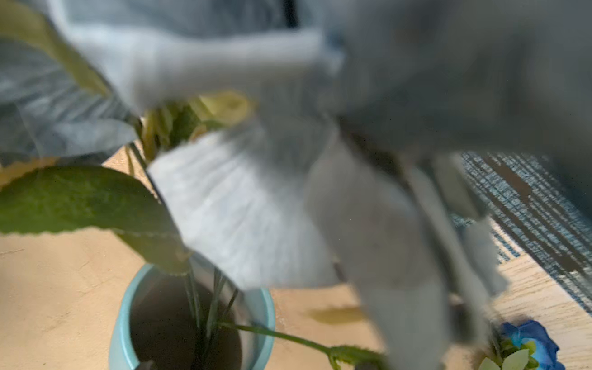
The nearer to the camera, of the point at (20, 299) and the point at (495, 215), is the point at (20, 299).
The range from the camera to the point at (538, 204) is 0.44 m.
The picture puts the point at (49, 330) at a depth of 0.26 m.
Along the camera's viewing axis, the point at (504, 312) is 0.51 m out.
